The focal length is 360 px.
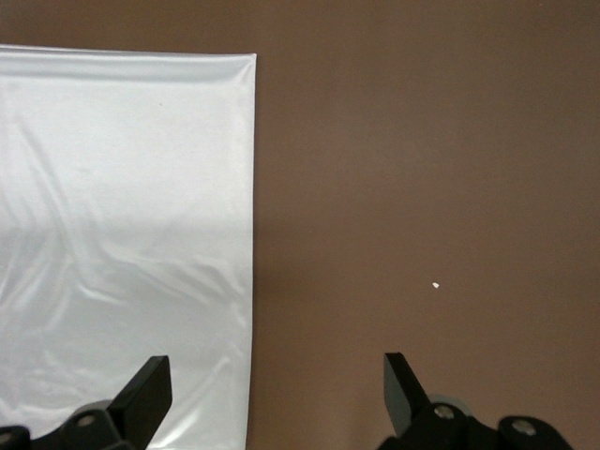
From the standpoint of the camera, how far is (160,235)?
596 millimetres

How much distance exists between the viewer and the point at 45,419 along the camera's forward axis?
2.086 ft

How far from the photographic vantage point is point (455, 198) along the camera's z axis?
0.580 metres

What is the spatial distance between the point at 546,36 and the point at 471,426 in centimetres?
65.0

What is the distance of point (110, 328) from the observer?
615 mm

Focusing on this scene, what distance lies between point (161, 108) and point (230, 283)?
11.86 inches

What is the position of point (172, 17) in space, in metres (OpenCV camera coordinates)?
(-0.200, -0.322, 0.553)

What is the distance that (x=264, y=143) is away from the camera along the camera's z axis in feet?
1.887

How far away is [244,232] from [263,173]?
10.1 cm

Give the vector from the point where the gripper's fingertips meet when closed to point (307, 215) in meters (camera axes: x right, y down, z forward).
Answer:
(0.018, -0.078, 0.424)

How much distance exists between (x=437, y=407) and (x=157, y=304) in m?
0.583

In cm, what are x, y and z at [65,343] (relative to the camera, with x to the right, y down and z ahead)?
(-40.8, 20.2, 61.9)

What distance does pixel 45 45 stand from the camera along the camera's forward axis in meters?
0.561

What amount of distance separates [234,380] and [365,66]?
56.0 centimetres

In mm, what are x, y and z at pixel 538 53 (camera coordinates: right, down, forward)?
(361, -264, 550)

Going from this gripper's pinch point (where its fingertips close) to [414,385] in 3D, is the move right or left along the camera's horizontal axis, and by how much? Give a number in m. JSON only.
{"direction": "right", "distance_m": 0.048}

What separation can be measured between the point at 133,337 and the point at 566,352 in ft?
2.417

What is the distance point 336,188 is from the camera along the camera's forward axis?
1.909ft

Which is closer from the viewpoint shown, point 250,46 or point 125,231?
point 250,46

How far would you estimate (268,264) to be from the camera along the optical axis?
60.0 centimetres

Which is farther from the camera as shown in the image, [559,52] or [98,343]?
[98,343]

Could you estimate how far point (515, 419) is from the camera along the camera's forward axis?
0.100 meters

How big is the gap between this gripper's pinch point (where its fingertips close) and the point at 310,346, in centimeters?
47.5

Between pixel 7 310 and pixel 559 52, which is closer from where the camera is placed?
pixel 559 52

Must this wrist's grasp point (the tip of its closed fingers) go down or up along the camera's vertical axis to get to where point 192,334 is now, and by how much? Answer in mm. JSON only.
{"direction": "down", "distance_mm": 124}
